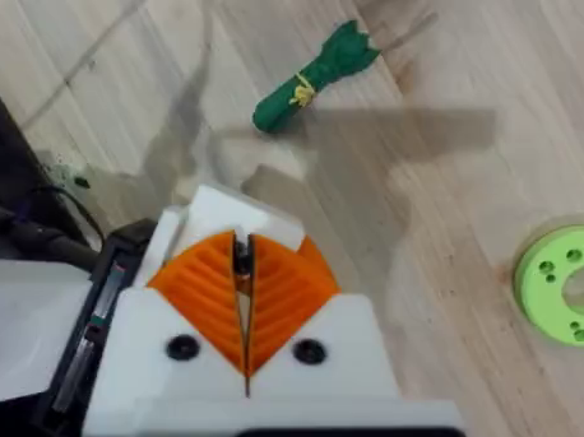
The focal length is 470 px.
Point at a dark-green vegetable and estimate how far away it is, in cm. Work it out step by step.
Pixel: (313, 78)
Endpoints: (253, 119), (367, 36)
Span in the image = sqrt((367 - 253)^2 + (119 - 36)^2) = 141 px
Real span: about 9.7 cm
Distance from the camera = focal length * real span / span in the image = 470 * 9.7 / 141 = 32.3 cm
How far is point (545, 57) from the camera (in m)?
0.326
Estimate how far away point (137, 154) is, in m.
0.390
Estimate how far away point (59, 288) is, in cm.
19.3
